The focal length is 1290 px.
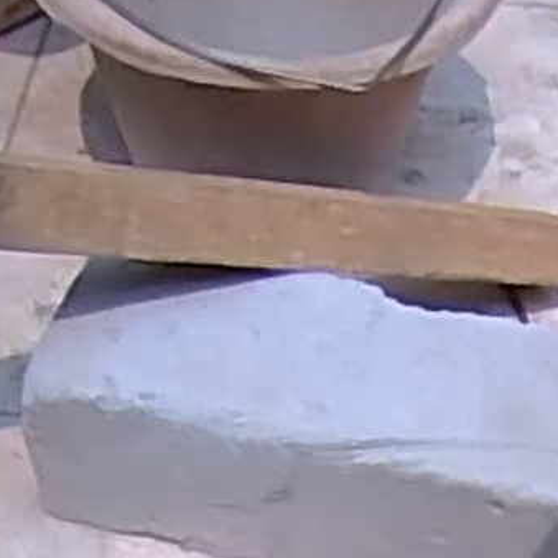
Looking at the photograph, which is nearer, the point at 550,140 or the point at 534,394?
the point at 534,394

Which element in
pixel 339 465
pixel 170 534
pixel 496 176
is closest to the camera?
pixel 339 465

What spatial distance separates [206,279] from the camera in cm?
58.3

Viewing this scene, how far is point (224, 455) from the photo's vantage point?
1.798ft

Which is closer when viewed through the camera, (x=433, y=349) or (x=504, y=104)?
(x=433, y=349)

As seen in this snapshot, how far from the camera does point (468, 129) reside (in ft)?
2.71

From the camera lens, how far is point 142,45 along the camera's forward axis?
61.4 cm

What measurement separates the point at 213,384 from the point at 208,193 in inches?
3.23

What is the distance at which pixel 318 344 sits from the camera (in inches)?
22.11

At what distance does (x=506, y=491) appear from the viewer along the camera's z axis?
1.688 ft

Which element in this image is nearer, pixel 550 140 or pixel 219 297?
pixel 219 297

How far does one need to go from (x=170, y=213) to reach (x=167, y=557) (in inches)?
6.38

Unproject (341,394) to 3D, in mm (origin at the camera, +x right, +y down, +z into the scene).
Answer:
(26, 48, 543)

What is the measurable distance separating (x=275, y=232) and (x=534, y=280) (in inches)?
6.72

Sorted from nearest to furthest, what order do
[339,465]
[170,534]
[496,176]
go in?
[339,465] → [170,534] → [496,176]

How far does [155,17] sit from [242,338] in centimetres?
31.2

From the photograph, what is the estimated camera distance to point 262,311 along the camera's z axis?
574 mm

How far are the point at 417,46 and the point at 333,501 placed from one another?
0.22 meters

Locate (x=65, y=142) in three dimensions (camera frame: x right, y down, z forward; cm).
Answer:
(-13.4, -8.5, 84.0)

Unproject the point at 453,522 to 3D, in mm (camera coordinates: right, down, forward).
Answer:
(73, 103, 537)

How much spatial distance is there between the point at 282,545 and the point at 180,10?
366mm

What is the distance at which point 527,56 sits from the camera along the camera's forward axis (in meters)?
0.89

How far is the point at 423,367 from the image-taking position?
21.84 inches
